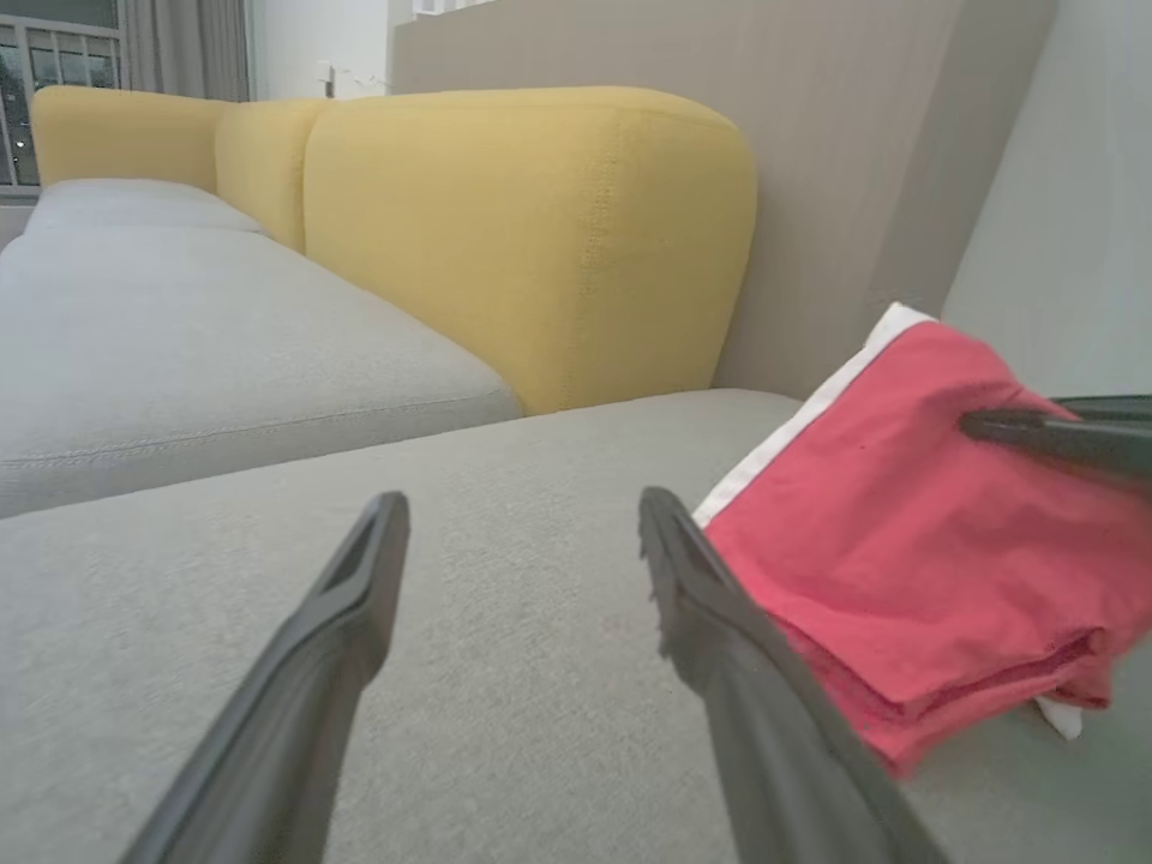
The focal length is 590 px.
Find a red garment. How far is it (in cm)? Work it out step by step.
Position in the image: (964, 568)
Edge pixels: (806, 403), (1108, 701)
Span in the image = √((1108 − 806)² + (701 − 403)²) = 424 px
Real span ≈ 18.9 cm
Depth = focal length × real span ÷ span in the image = 590 × 18.9 ÷ 424 = 26.3 cm
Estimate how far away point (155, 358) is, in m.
0.580
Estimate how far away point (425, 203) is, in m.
0.942
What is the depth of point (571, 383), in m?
0.748
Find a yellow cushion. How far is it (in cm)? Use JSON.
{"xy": [532, 211], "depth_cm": 71.8}
